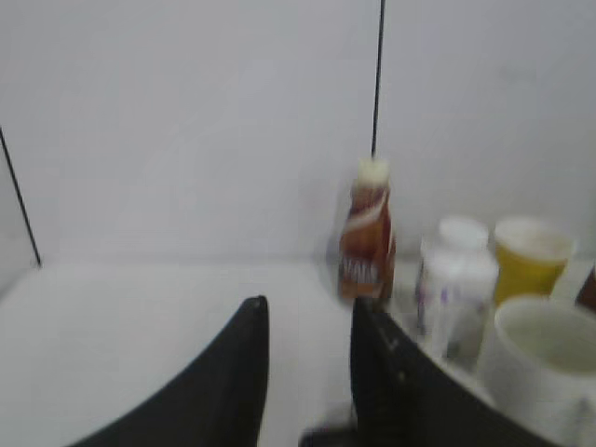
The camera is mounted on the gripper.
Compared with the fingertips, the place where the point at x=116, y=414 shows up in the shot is lower.
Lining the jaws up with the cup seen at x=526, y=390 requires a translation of 143 mm to the right and 140 mm down.
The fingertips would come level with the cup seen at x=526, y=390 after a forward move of 137 mm.
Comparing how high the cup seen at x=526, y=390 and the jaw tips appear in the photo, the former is lower.
